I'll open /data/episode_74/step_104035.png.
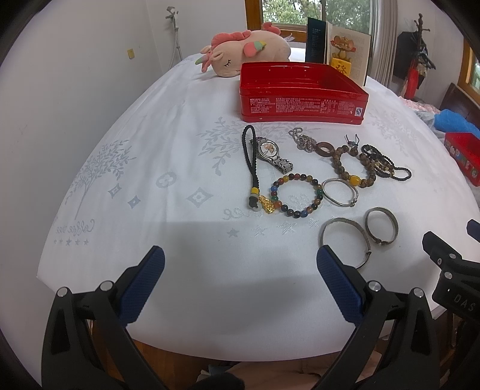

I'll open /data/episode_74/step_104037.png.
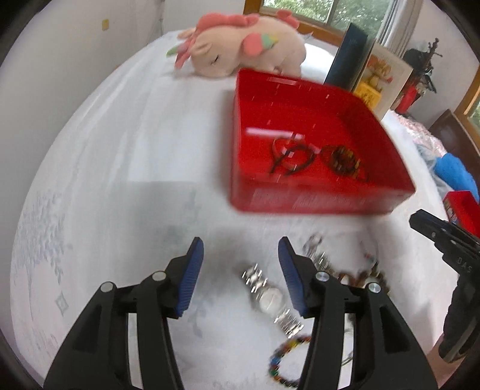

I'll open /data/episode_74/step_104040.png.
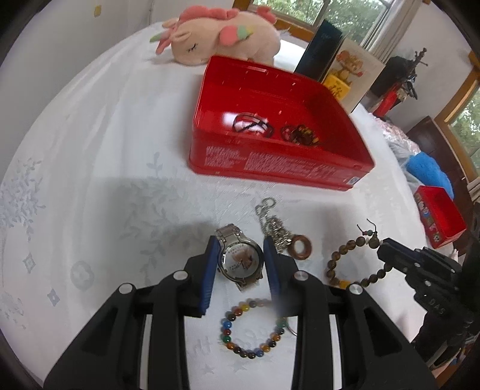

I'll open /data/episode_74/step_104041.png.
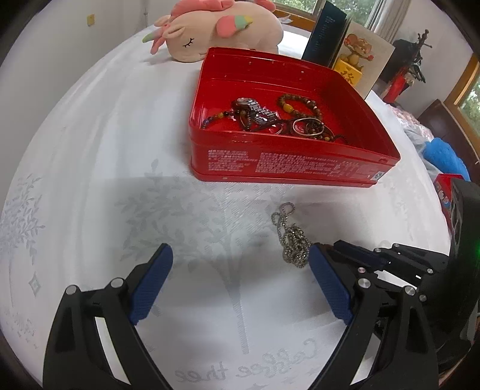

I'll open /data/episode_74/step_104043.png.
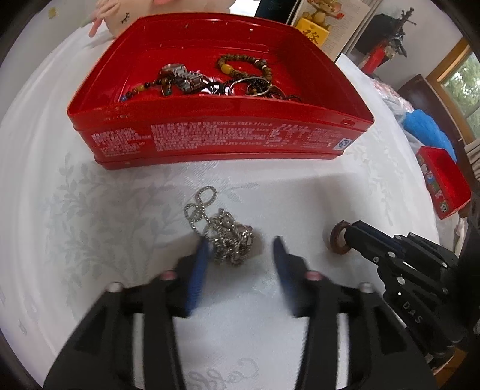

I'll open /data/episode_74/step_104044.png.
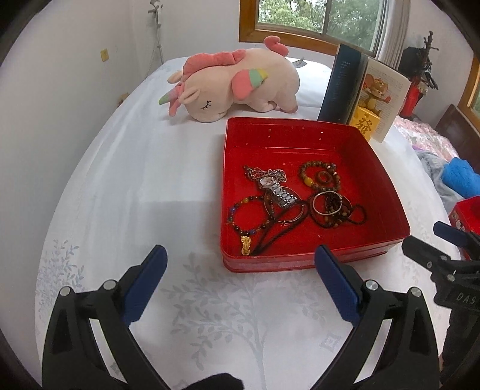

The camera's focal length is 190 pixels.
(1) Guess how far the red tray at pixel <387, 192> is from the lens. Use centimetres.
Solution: 22 cm.
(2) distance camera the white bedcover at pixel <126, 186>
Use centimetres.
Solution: About 29 cm from the camera.
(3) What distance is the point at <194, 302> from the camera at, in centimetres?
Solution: That's 19 cm.
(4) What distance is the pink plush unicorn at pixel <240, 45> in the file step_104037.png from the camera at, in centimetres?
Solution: 27 cm.
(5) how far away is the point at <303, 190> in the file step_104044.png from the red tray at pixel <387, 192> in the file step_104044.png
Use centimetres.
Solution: Roughly 14 cm in a straight line.
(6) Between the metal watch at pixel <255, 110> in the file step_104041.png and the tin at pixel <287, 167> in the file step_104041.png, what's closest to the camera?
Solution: The closer one is the tin.
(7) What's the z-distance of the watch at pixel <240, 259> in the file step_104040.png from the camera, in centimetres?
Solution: 12 cm from the camera.
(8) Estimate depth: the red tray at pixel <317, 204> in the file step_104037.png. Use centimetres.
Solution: Approximately 18 cm.
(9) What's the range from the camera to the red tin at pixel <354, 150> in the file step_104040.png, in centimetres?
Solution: Looks like 25 cm.
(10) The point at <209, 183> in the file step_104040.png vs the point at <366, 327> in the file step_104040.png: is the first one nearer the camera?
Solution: no
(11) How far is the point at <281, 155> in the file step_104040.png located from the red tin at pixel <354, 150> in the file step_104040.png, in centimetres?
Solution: My estimate is 16 cm.
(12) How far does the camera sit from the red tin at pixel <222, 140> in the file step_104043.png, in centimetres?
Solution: Maybe 13 cm.
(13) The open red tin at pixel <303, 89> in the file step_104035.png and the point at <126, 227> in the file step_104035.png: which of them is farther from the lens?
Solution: I'd go with the open red tin at pixel <303, 89> in the file step_104035.png.
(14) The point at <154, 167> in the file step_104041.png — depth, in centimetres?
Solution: The point at <154, 167> in the file step_104041.png sits about 18 cm away.
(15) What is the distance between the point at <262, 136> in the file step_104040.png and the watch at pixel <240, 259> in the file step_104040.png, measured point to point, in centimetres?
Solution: 20 cm or so.
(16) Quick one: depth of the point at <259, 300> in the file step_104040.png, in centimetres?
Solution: 16 cm from the camera.
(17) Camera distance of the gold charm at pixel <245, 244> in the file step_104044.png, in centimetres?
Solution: It's 23 cm away.
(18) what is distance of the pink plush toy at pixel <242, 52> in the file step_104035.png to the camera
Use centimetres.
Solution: I'd estimate 43 cm.
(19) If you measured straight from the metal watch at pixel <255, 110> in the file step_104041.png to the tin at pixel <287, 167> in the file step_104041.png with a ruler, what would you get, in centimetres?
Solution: ~11 cm
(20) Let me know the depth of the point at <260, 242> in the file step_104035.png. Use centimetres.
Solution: The point at <260, 242> in the file step_104035.png sits about 18 cm away.
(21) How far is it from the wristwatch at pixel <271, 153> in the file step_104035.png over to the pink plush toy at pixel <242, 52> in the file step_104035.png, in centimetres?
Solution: Around 42 cm, point to point.
